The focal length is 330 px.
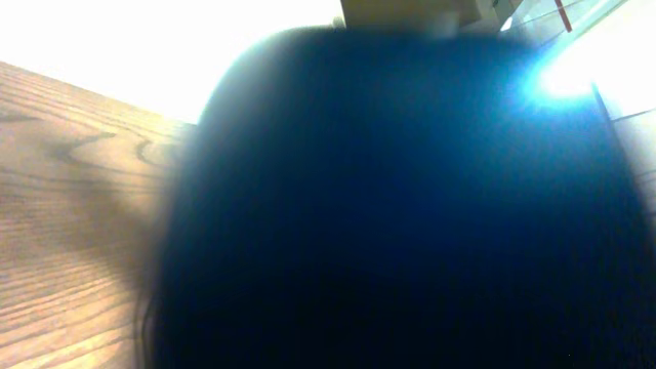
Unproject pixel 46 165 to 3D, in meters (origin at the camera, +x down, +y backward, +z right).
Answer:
(-0.022, -0.369, -0.319)

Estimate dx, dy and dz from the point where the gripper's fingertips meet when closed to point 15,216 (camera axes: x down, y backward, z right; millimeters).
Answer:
(-3, -226, -306)

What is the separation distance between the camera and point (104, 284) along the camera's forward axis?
38.9 centimetres

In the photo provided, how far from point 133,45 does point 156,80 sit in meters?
0.102

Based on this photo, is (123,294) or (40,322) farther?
(123,294)

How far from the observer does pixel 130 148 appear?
0.512 metres

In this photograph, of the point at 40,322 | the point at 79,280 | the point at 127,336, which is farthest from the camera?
the point at 127,336

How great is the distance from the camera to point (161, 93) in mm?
557

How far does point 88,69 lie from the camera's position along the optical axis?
42.5cm

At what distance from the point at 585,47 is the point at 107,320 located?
2.825 meters

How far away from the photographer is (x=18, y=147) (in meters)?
0.346

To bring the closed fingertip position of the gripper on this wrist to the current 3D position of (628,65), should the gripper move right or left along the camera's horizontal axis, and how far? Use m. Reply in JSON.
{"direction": "right", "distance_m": 1.814}

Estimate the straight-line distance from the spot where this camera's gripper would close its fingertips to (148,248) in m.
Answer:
0.466

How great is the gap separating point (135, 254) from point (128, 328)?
96 mm

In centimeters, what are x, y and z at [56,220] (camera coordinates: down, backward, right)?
(3.9, -35.9, -29.8)

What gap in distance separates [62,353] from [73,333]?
0.064ft

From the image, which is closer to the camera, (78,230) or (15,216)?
(15,216)

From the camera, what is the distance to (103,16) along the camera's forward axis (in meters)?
0.354

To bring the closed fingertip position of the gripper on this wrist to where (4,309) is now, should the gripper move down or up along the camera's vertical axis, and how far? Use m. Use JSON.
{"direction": "down", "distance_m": 0.075}

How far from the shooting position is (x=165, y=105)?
604 millimetres

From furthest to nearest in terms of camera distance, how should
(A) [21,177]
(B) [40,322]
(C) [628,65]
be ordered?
(C) [628,65] → (A) [21,177] → (B) [40,322]

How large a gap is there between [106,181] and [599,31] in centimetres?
275.4

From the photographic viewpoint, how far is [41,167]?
362 millimetres

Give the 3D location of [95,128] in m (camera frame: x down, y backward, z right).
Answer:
(-0.078, -0.456, -0.325)

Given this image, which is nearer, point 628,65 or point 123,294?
point 123,294

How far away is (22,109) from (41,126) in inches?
0.93

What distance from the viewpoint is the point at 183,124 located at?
0.695 metres
